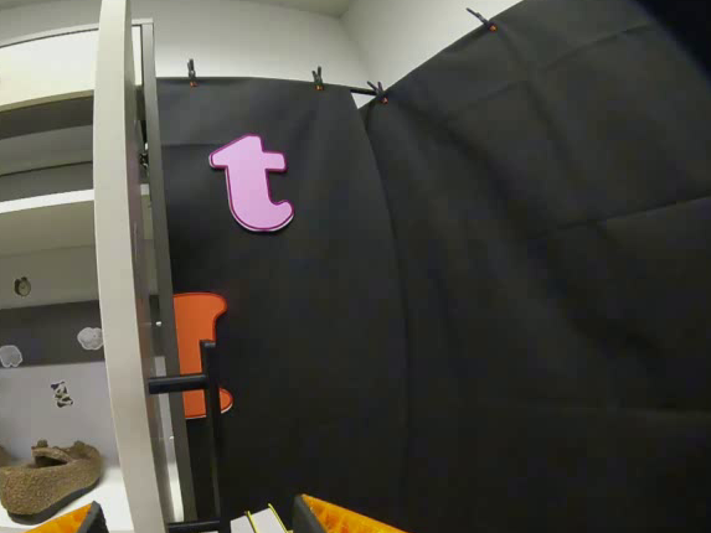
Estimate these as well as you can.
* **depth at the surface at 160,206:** 374 mm
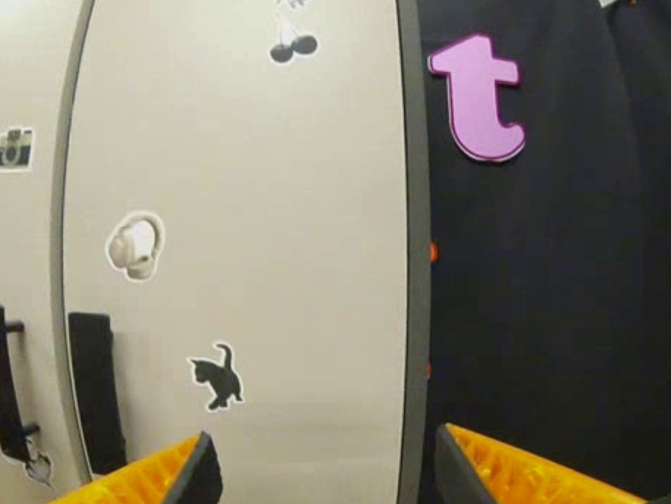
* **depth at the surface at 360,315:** 357 mm
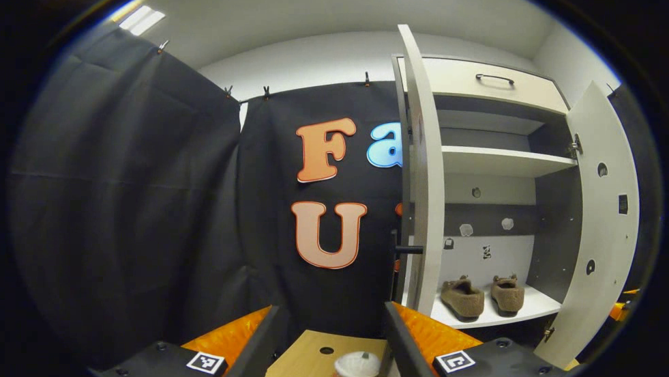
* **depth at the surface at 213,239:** 729 mm
